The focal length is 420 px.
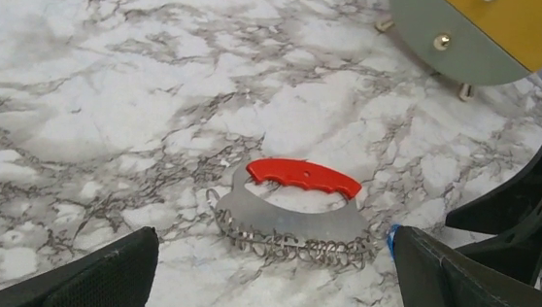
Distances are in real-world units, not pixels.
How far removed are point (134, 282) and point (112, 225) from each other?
203 mm

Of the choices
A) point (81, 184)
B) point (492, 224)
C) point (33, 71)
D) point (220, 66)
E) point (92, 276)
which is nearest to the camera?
point (92, 276)

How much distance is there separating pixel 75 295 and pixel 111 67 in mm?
331

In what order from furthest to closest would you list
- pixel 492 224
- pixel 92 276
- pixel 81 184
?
pixel 492 224
pixel 81 184
pixel 92 276

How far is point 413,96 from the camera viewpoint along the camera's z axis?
1.788 ft

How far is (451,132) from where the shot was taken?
21.07 inches

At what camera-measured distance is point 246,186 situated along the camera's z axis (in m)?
0.374

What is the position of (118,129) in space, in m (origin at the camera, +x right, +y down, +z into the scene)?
(-0.125, -0.019, 0.357)

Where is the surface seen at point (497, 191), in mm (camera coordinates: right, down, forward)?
(208, 35, 371)

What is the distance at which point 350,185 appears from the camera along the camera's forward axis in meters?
0.409

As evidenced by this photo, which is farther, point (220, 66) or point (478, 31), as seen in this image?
point (478, 31)

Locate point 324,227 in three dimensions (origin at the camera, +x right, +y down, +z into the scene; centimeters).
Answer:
(5.0, 6.8, 37.9)

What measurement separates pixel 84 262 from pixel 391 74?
508mm

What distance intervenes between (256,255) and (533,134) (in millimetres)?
506

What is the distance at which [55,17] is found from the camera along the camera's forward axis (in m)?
0.396

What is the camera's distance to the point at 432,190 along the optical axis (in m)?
0.463

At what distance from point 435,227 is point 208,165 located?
0.815ft

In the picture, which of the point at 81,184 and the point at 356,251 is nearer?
the point at 81,184

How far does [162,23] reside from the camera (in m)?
0.442

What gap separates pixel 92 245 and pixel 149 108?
0.436 feet

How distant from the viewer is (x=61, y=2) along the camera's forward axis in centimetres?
40.8

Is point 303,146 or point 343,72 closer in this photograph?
point 303,146

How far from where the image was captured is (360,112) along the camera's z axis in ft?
1.602
